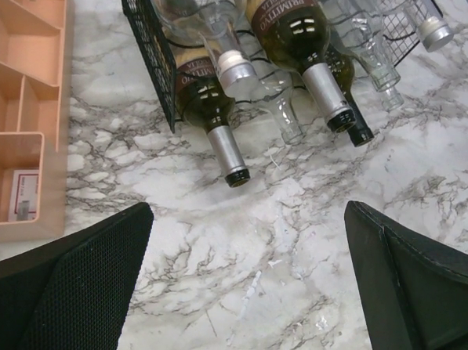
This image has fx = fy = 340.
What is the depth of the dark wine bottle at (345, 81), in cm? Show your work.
True size ≈ 14.7 cm
Edge pixels: (331, 33), (364, 144)
Apparent size = √((364 - 331)² + (144 - 33)²) = 116 px
Distance from the camera = focal length × true size / apparent size = 340 × 14.7 / 116 = 43.1 cm
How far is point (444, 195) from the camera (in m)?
0.530
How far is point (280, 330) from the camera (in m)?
0.393
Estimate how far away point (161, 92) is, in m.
0.414
